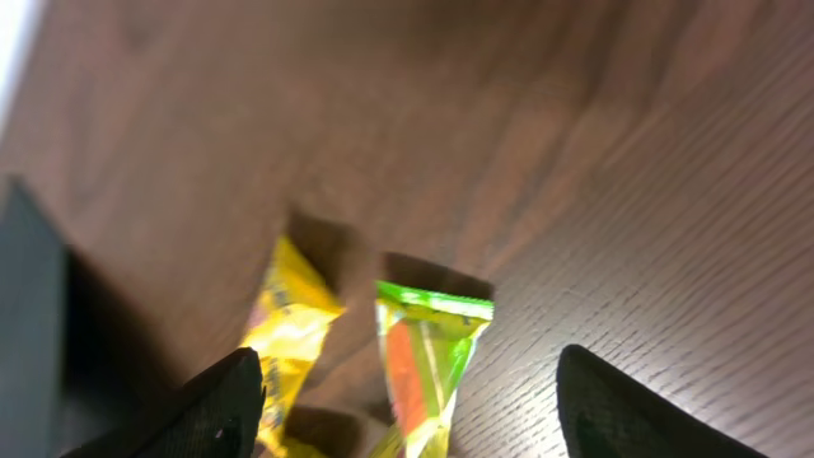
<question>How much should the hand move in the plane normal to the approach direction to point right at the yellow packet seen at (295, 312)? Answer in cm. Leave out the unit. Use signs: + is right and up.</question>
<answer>(-5.5, -5.5)</answer>
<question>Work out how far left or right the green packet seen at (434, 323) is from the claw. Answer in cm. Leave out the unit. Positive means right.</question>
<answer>1.4</answer>
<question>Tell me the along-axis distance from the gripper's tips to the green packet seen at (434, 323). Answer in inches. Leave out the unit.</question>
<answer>3.4</answer>
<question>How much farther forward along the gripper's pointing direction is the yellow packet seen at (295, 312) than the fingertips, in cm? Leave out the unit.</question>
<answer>10.0</answer>
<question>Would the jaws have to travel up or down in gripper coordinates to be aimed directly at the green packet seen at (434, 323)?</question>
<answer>down</answer>
